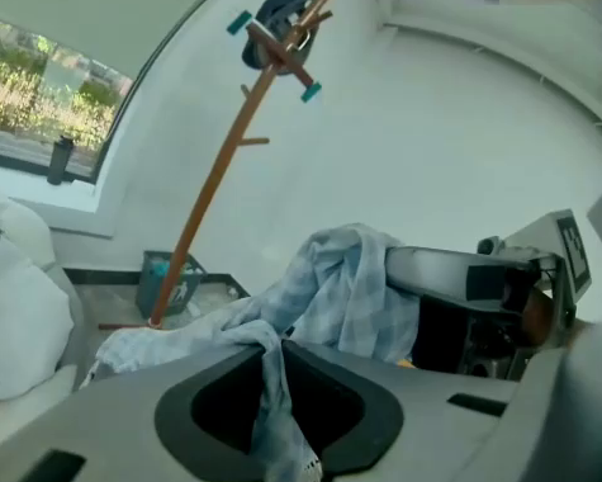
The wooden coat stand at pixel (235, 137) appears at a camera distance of 15 in.
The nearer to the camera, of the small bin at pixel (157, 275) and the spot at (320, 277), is the spot at (320, 277).
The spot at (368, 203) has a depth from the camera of 45 in.
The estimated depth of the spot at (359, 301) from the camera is 4 in.
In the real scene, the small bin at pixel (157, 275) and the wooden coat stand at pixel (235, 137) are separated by 23 in, point to point.
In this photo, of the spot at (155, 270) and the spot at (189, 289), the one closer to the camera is the spot at (155, 270).
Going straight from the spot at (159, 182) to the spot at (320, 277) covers 33 in.
